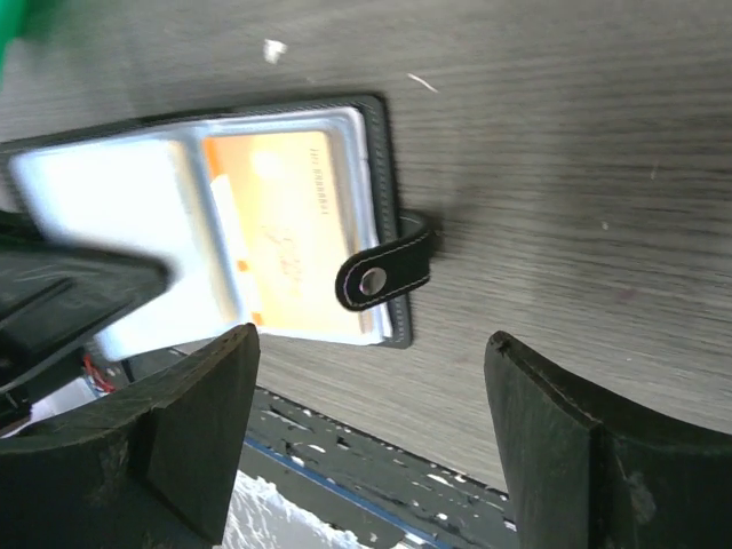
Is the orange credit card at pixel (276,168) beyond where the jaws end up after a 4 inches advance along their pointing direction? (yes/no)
no
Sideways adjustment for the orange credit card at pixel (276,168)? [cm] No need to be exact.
left 4 centimeters
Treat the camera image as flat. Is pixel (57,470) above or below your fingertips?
below
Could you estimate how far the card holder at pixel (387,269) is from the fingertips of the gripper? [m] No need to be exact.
about 0.03 meters
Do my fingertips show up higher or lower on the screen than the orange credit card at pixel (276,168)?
lower
